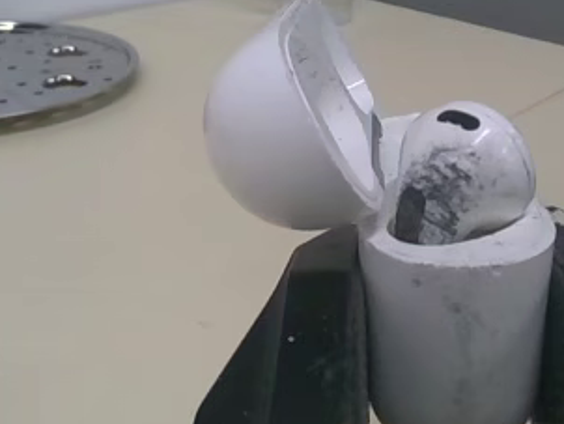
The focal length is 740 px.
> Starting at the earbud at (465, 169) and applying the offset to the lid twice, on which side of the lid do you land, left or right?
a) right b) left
b
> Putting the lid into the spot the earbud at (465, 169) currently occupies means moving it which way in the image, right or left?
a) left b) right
b
